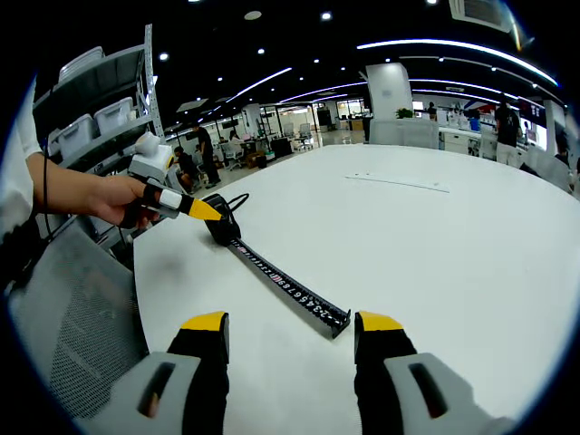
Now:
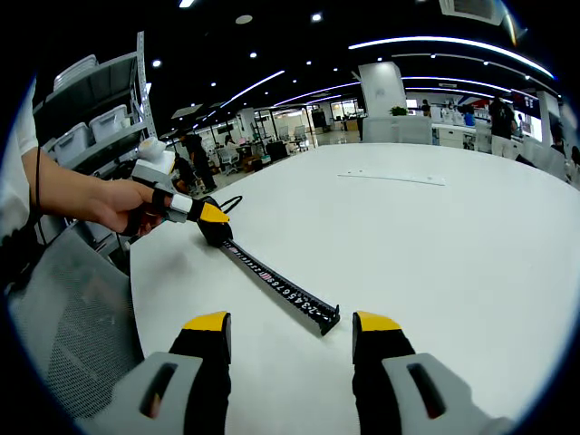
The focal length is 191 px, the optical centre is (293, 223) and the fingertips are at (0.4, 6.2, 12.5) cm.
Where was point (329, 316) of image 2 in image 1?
[340, 320]
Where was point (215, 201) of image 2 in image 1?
[222, 198]
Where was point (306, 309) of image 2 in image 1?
[318, 312]
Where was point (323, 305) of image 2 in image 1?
[334, 309]
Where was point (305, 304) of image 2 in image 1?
[317, 308]
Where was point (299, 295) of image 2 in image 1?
[311, 299]
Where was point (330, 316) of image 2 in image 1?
[341, 319]
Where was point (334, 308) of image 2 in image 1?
[346, 312]
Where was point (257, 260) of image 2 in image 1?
[267, 261]
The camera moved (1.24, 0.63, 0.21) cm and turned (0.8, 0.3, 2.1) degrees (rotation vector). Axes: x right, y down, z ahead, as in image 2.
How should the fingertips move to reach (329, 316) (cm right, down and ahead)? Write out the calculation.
In image 1: (340, 320)
Lens distortion: too large to triangulate
Estimated depth ≈ 15.0 cm
Right of the camera ≈ 3.1 cm
Down from the camera ≈ 8.1 cm
Offset = (right, down, depth) − fingertips = (3.1, 8.1, 15.0) − (0.4, 6.2, 12.5) = (2.7, 1.9, 2.5) cm
If I closed now, would that point be between the fingertips? no
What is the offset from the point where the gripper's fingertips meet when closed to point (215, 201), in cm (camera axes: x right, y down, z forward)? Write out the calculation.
In image 1: (222, 198)
Lens distortion: small
Without the rotation = (222, 198) rotated by (-0.8, -0.3, -2.1) degrees = (220, 203)
Shift in x = 220 − 215 = 5 px, too small to triangulate
Estimated depth ≈ 32.3 cm
Right of the camera ≈ -14.1 cm
Down from the camera ≈ -3.9 cm
Offset = (right, down, depth) − fingertips = (-14.1, -3.9, 32.3) − (0.4, 6.2, 12.5) = (-14.5, -10.1, 19.8) cm
If I closed now, would that point be between the fingertips? no
